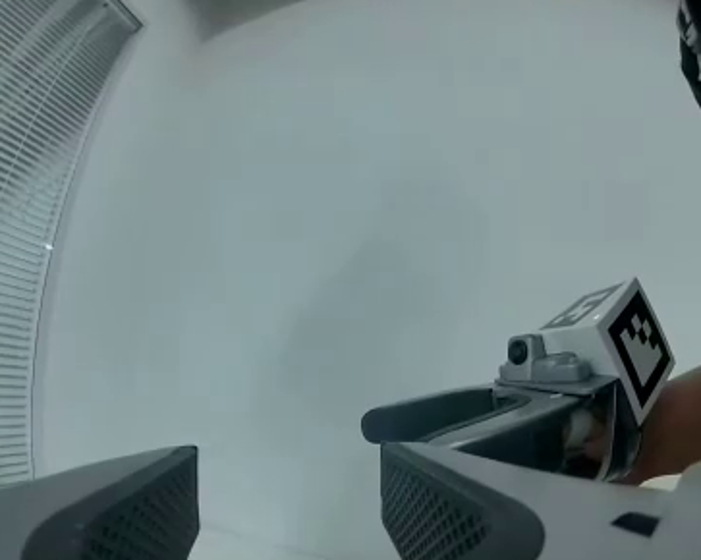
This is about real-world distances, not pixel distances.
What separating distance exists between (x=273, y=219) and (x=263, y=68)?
646 mm

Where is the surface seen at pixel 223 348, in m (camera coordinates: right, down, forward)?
(-0.329, 0.177, 0.692)

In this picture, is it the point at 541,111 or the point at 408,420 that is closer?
the point at 408,420

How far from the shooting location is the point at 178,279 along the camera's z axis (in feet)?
2.547

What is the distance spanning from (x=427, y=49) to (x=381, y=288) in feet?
2.434

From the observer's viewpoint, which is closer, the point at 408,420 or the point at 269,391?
the point at 408,420

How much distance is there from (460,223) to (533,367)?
506 millimetres

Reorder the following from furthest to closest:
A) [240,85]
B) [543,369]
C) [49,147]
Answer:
[240,85], [49,147], [543,369]

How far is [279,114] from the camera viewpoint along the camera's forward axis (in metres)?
0.831

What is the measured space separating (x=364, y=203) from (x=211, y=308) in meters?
0.484

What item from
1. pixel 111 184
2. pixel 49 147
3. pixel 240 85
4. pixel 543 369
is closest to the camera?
pixel 543 369

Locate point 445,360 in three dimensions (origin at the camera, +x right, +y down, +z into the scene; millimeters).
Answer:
(193, 158, 570)

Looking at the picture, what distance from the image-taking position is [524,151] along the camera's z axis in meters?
0.631

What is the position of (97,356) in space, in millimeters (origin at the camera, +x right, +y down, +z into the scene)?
(-715, 210, 622)

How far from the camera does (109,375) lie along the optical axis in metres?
0.648

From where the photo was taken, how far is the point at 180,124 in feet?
3.163

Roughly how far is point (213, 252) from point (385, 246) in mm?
477

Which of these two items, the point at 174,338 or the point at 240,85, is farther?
the point at 240,85

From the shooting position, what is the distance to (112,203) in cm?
71.9

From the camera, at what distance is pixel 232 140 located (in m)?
0.855

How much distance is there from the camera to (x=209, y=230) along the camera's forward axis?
2.583 feet

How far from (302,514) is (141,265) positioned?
0.888 metres

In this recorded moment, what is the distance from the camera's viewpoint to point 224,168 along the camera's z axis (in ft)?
2.728
